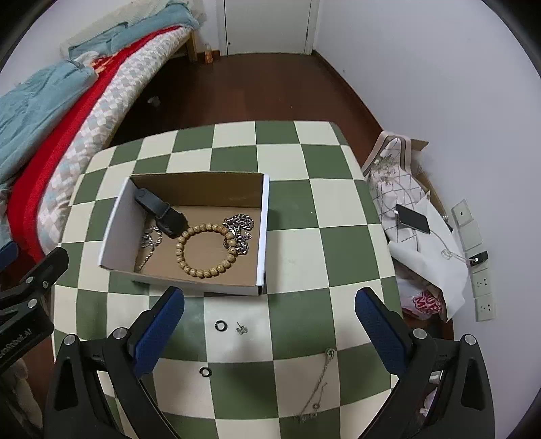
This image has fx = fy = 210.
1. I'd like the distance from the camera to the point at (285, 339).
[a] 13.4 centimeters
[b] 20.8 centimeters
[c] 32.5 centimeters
[b] 20.8 centimeters
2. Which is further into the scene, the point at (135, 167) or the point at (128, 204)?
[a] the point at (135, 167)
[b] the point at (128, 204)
[a] the point at (135, 167)
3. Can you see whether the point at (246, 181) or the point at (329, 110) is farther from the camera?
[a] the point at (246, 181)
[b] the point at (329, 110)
[b] the point at (329, 110)
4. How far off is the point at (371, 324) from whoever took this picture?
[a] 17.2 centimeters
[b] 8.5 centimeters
[b] 8.5 centimeters
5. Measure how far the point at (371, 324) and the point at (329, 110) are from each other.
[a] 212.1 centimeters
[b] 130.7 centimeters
[b] 130.7 centimeters
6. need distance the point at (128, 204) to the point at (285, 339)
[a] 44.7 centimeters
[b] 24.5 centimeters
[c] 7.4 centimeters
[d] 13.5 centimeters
[b] 24.5 centimeters
